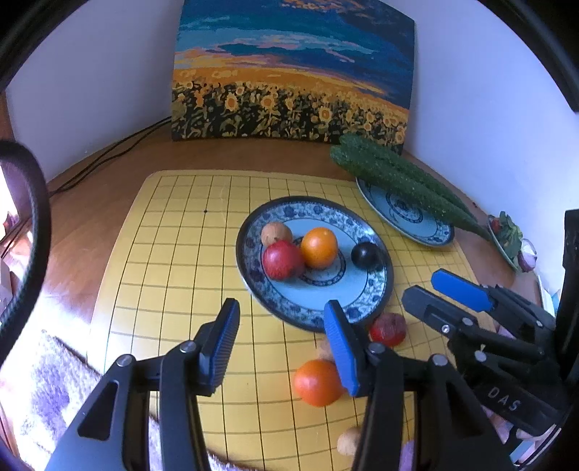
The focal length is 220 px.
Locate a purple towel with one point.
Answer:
(43, 395)

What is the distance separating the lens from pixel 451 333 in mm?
87

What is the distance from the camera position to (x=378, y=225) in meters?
0.26

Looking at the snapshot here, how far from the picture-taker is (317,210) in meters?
0.24

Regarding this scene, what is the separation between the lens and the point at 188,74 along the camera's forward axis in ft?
0.85

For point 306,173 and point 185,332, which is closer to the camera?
point 185,332

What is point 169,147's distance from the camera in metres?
0.30

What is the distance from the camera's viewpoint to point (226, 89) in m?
0.29

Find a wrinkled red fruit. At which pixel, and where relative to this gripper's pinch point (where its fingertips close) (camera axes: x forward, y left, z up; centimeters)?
[388,329], offset (1.5, -8.2, -2.8)

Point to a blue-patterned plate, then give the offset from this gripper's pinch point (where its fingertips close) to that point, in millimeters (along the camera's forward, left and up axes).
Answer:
(376, 290), offset (55, -88, -5)

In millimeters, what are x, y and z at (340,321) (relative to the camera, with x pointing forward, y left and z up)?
(93, -27, -34)

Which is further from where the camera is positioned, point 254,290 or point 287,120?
point 287,120

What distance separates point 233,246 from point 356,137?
246 millimetres

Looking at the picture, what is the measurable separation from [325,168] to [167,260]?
0.861ft

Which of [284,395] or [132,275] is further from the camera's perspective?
[132,275]

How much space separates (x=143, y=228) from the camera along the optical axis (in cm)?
19.6

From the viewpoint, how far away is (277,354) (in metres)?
0.15

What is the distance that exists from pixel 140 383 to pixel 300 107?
419 millimetres

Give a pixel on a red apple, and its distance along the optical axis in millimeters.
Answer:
[282,259], 161 millimeters

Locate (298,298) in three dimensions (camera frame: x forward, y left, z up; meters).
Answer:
(0.174, -0.015, -0.042)

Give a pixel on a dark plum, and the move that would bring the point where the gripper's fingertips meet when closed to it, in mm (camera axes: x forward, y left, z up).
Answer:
(366, 254), offset (57, -77, 27)

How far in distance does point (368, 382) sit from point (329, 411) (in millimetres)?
98

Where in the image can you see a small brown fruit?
(348,440)
